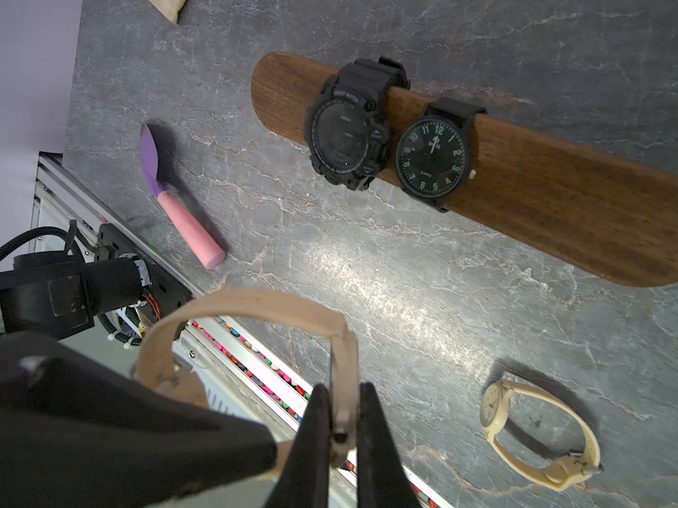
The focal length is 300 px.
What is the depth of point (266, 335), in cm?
33.3
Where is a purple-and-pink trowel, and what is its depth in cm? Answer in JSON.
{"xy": [209, 252], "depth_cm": 33.1}
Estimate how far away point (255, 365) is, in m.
0.350
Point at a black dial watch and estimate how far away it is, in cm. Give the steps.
Position in the image: (346, 126)
Endpoints: (312, 106), (389, 130)
Span in the image = sqrt((389 - 312)^2 + (130 - 106)^2) = 81 px
True span ≈ 4.7 cm
Depth = focal length * true span / span in the image = 300 * 4.7 / 81 = 17.4 cm
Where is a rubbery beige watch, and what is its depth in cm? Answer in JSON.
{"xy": [575, 466], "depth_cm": 21.2}
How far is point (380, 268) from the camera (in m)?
0.270
